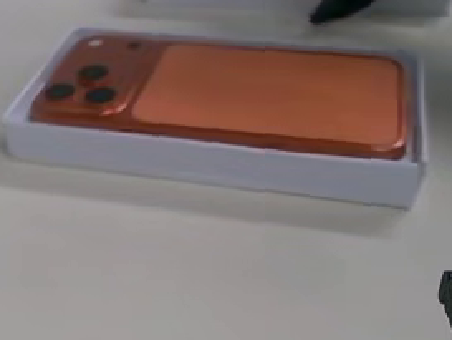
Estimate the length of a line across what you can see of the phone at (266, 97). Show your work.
Actual size ~ 15.8 cm
Endpoints: (48, 79), (409, 109)
Size in the image = sqrt((409 - 48)**2 + (109 - 79)**2) = 362 px
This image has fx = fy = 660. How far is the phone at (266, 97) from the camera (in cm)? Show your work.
Distance = focal length * actual size / size in the image = 660 * 15.8 / 362 = 28.8 cm
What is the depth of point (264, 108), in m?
0.28
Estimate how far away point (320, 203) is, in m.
0.26
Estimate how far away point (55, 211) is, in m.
0.27
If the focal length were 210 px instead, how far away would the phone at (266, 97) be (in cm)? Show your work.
Distance = focal length * actual size / size in the image = 210 * 15.8 / 362 = 9.2 cm
